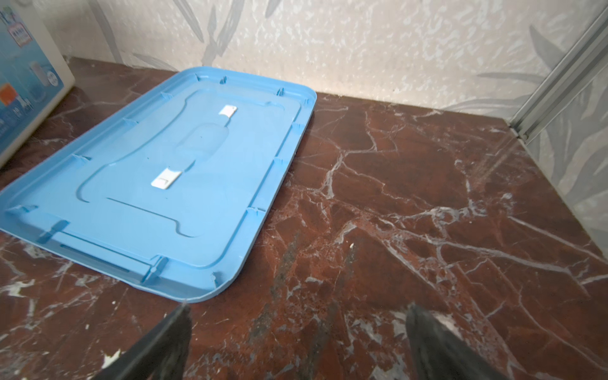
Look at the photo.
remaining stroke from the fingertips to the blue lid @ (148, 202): 5.1 inches.
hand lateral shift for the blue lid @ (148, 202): Left: 5.8 inches.
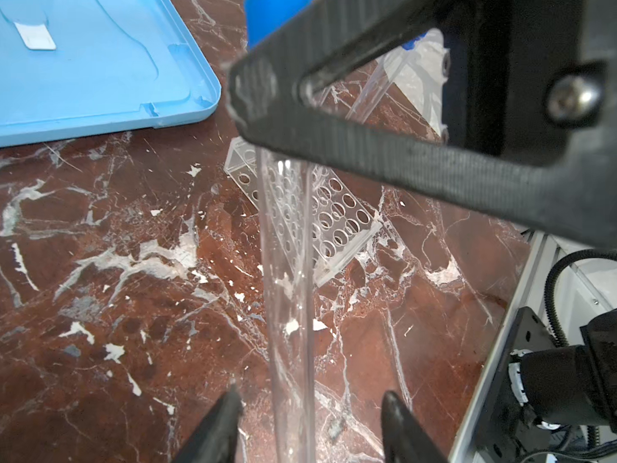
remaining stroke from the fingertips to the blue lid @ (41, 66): 7.7 inches.
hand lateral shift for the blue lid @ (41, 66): Left: 8.0 inches.
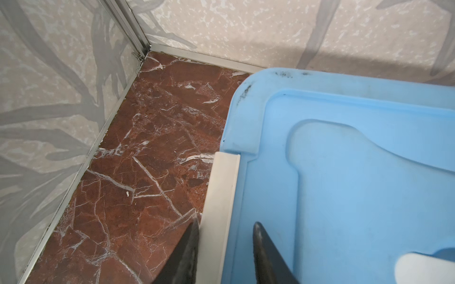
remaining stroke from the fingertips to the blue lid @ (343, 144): 1.3 inches.
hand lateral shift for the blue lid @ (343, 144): Right: 3.2 inches.
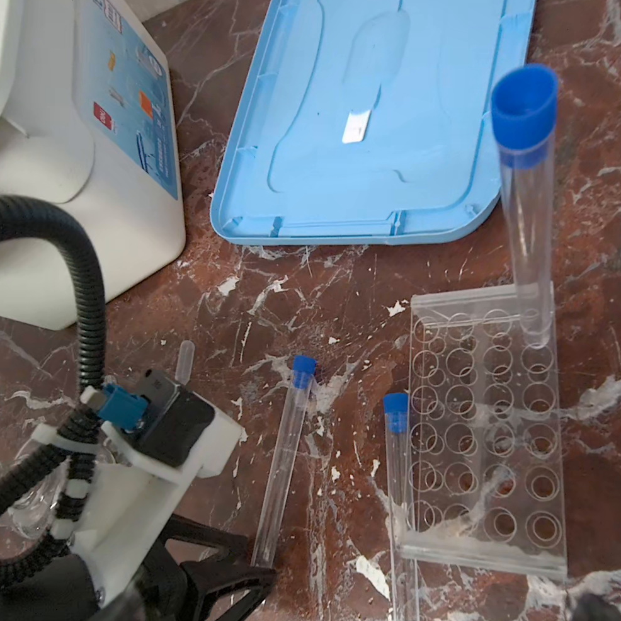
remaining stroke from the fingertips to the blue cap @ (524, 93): 2.5 inches.
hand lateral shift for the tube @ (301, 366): Left: 1.2 inches.
